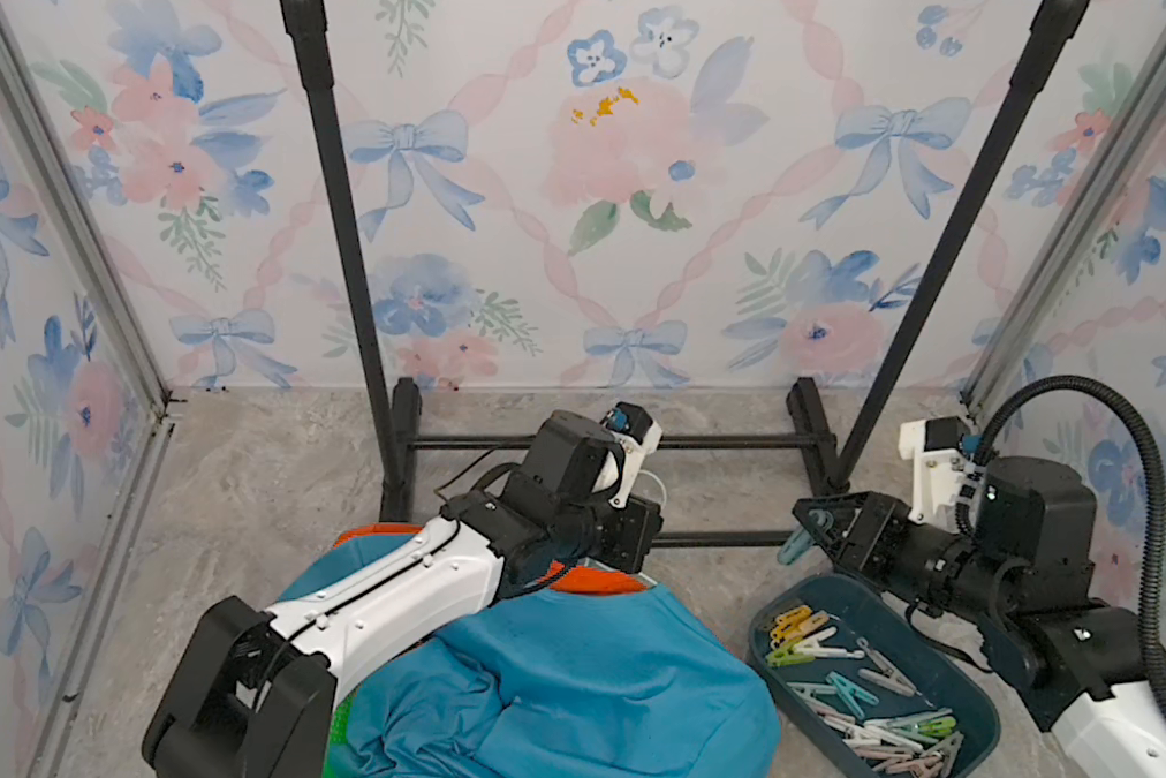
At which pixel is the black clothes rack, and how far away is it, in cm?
(823, 474), 110.8 cm
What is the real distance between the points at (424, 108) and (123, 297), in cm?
48.2
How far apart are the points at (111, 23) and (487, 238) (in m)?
0.46
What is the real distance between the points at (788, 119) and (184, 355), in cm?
85.1
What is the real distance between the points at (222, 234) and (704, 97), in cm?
59.9
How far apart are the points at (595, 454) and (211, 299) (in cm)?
68.7
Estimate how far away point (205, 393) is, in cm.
125.7
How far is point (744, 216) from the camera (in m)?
1.06
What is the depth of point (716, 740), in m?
0.80
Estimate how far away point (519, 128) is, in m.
0.97
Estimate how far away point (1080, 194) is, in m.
1.01
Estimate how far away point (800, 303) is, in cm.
116.9
